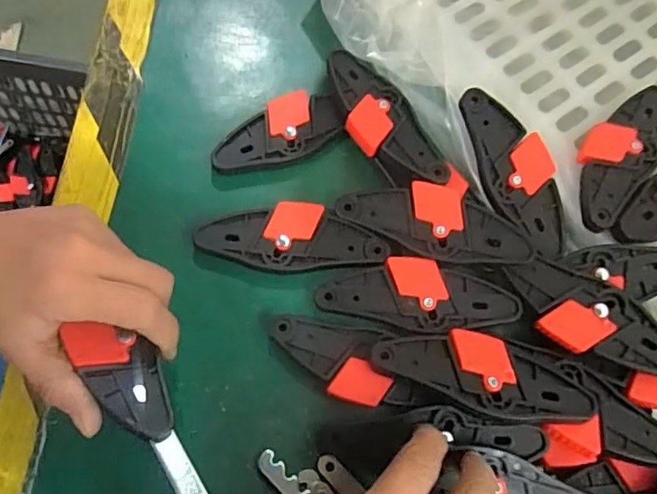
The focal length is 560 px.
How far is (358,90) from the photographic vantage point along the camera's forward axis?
399 millimetres

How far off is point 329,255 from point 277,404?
3.94 inches

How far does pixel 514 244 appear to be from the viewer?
356mm

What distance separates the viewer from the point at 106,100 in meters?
0.39

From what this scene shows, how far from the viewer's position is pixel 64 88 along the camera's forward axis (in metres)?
0.79

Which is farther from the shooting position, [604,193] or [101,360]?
[604,193]

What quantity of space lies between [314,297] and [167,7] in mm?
261

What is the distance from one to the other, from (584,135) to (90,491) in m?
0.40

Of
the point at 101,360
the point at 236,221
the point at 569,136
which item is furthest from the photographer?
the point at 569,136

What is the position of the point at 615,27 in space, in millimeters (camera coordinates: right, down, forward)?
(226, -174, 454)

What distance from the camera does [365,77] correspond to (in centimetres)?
40.4

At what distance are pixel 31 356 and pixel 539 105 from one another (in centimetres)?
37.3

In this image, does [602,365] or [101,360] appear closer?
[101,360]

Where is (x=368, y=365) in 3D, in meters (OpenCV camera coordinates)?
(0.024, 0.072, 0.344)

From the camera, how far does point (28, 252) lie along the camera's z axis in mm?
261

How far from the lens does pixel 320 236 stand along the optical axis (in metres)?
0.37

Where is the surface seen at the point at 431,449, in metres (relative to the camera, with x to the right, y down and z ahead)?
(0.050, 0.099, 0.278)

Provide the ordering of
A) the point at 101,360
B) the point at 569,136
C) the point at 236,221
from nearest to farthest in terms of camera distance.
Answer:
the point at 101,360 → the point at 236,221 → the point at 569,136

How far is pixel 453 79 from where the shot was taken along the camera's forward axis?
413mm

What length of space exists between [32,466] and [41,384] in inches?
3.11

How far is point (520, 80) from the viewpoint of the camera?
42.5 cm

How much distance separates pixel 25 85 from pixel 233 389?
680 millimetres

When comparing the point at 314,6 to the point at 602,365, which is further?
the point at 314,6
